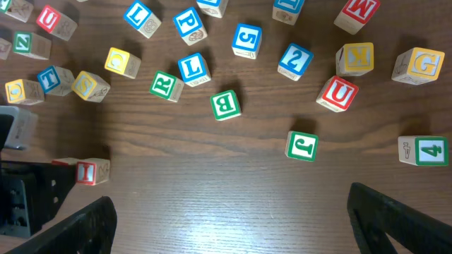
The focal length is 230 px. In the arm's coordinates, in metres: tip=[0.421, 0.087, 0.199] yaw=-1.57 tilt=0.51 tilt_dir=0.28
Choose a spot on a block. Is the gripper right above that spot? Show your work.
Block: at (422, 149)
Spot straight below the gripper: (249, 162)
Error right in the image ≈ 0.184 m
Error up in the image ≈ 0.020 m
Image right, in the arm's axes = (cos(yaw), sin(yaw)) = (cos(-1.57), sin(-1.57)) = (0.001, -1.000)
Image up, in the arm's axes = (-sin(yaw), cos(yaw)) = (1.000, 0.001)
Move = error right × image right + error up × image up = 0.184 × (0.001, -1.000) + 0.020 × (1.000, 0.001) = (0.020, -0.184) m
Goal = tip + move = (0.421, 0.087) + (0.020, -0.184) = (0.441, -0.097) m
Length of the move = √(0.020² + (-0.184)²) = 0.185 m
Lined up (within 0.02 m)? 0.185 ≥ 0.02, so no
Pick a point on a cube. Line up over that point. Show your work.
Cube: at (297, 57)
Spot straight below the gripper: (249, 162)
Error right in the image ≈ 0.057 m
Error up in the image ≈ 0.123 m
Image right, in the arm's axes = (cos(yaw), sin(yaw)) = (cos(-1.57), sin(-1.57)) = (0.001, -1.000)
Image up, in the arm's axes = (-sin(yaw), cos(yaw)) = (1.000, 0.001)
Move = error right × image right + error up × image up = 0.057 × (0.001, -1.000) + 0.123 × (1.000, 0.001) = (0.123, -0.057) m
Goal = tip + move = (0.421, 0.087) + (0.123, -0.057) = (0.544, 0.030) m
Length of the move = √(0.123² + (-0.057)²) = 0.136 m
Already lined up (within 0.02 m)? 0.136 ≥ 0.02, so no
